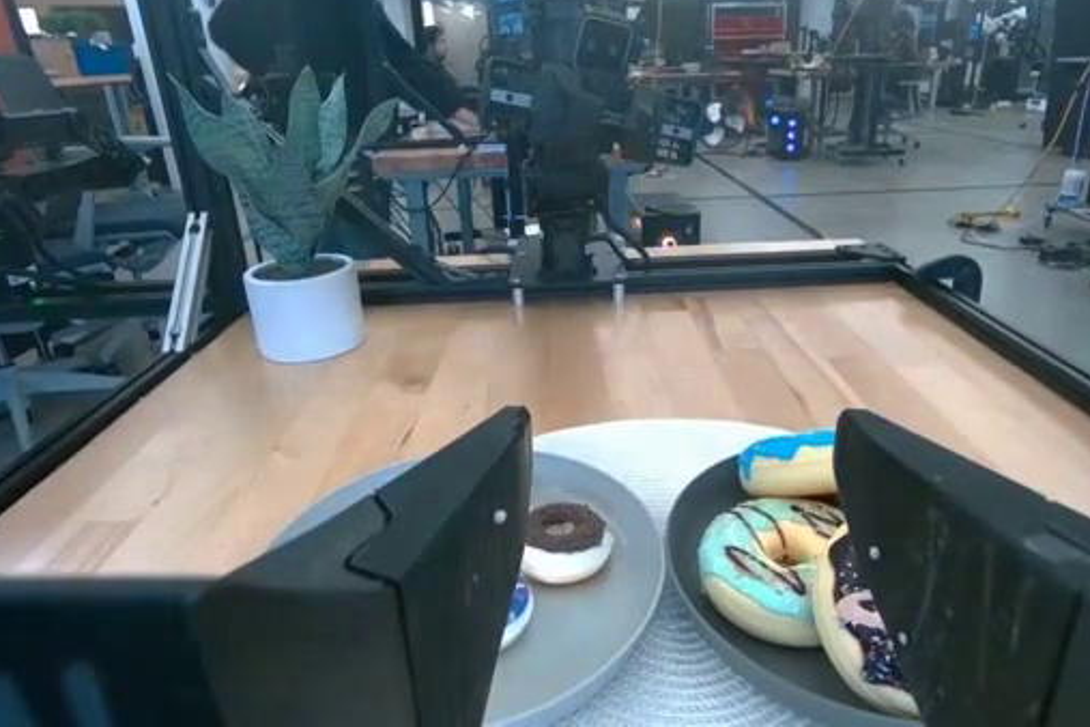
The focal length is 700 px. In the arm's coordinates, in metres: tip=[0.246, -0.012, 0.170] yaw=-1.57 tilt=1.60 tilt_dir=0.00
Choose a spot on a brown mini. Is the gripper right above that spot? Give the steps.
Brown mini: at (564, 532)
Spot straight below the gripper: below the image
Offset right in the image ≈ -0.037 m
Offset up in the image ≈ 0.202 m
Image right, in the arm's axes = (cos(yaw), sin(yaw)) = (cos(-1.57), sin(-1.57)) = (0.001, -1.000)
Image up, in the arm's axes = (-sin(yaw), cos(yaw)) = (1.000, 0.001)
Move = offset right * image right + offset up * image up = -0.037 * (0.001, -1.000) + 0.202 * (1.000, 0.001) = (0.202, 0.037) m
Target = tip + move = (0.246, -0.012) + (0.202, 0.037) = (0.448, 0.025) m
Distance to move = sqrt(0.202^2 + 0.037^2) = 0.205 m
Lined up (within 0.02 m)? 0.205 >= 0.02, so no
